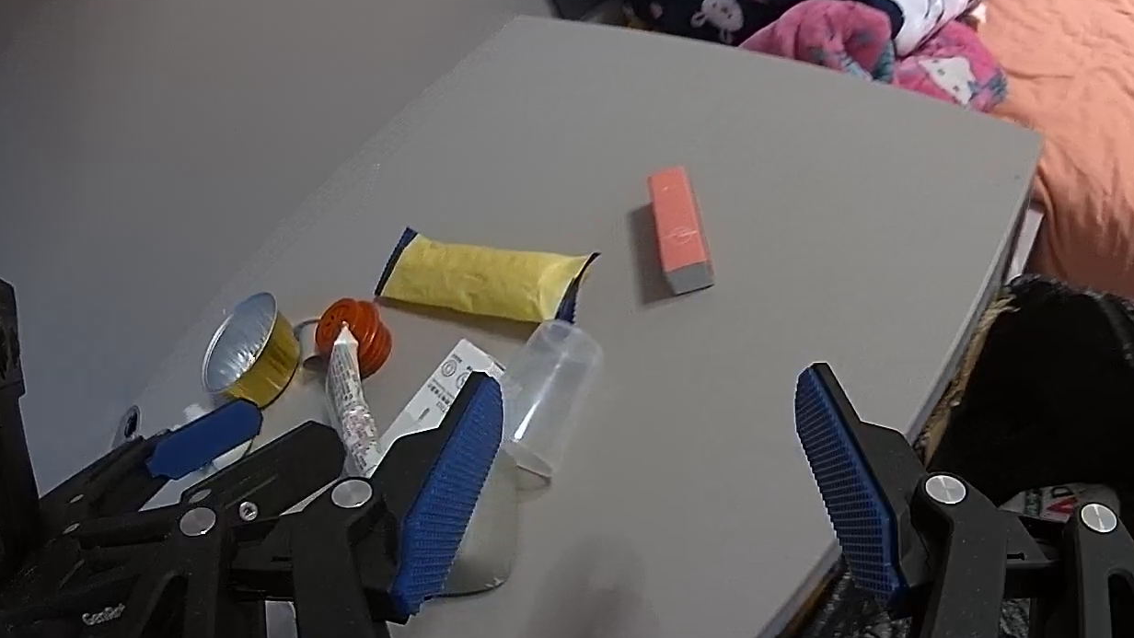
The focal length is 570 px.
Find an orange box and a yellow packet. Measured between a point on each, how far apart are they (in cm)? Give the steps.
Orange box: at (674, 205), depth ≈ 27.1 cm
Yellow packet: at (515, 284), depth ≈ 26.7 cm
Offset in the image plane ≈ 8.5 cm
Depth offset = 27.1 - 26.7 = 0.4 cm
Distance = √(offset in the image plane² + depth offset²) = √(8.5² + 0.4²) = 8.5 cm
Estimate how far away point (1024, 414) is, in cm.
35.2
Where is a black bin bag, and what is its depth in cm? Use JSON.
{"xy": [1052, 367], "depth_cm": 30.6}
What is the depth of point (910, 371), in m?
0.20
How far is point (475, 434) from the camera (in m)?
0.10
